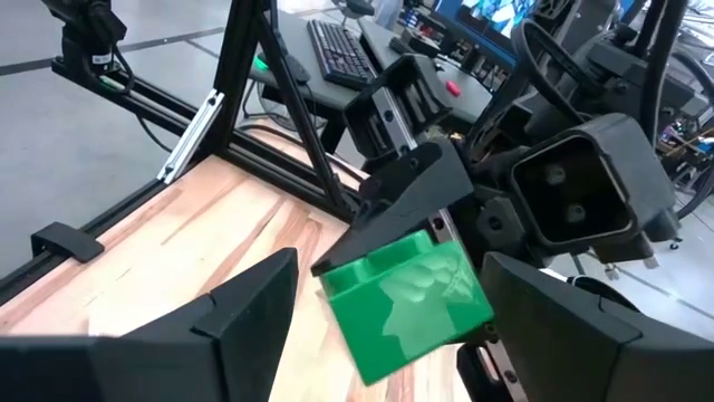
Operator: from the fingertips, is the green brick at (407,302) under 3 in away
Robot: yep
